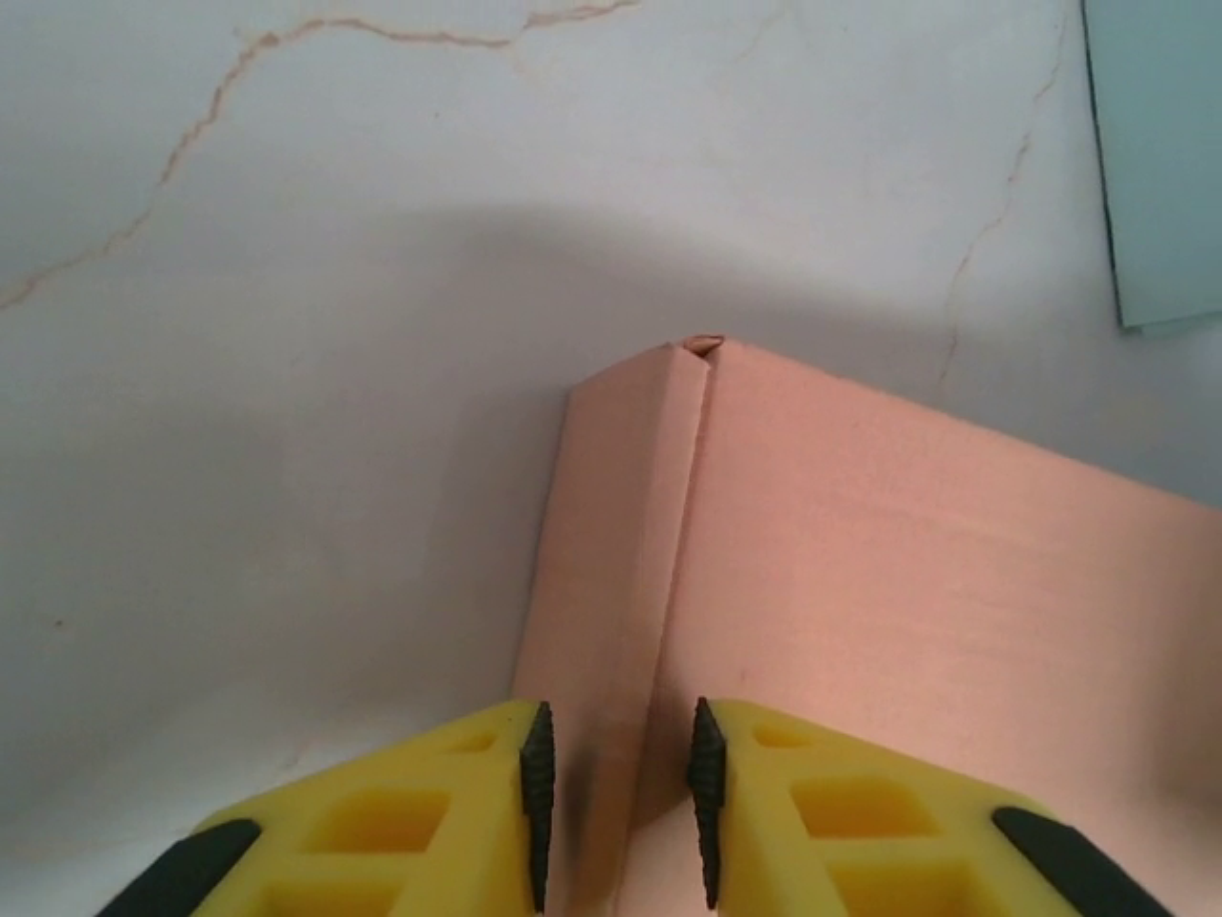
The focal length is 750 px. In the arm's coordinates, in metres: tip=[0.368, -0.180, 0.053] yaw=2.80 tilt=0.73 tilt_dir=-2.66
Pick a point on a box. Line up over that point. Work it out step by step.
Box: at (774, 533)
Where the gripper would land: (624, 737)
Offset right in the picture ~ 0.019 m
Offset up in the picture ~ 0.025 m
Picture right, in the arm's axes = (cos(yaw), sin(yaw)) = (cos(2.80), sin(2.80)) = (-0.942, 0.335)
Picture up, in the arm's axes = (-sin(yaw), cos(yaw)) = (-0.335, -0.942)
Move = offset right * picture right + offset up * picture up = 0.019 * (-0.942, 0.335) + 0.025 * (-0.335, -0.942) = (-0.026, -0.017) m
Goal = tip + move = (0.368, -0.180) + (-0.026, -0.017) = (0.342, -0.197) m
Length of the move = sqrt((-0.026)**2 + (-0.017)**2) = 0.031 m
Lined up before moving (within 0.02 m)? 0.031 >= 0.02, so no
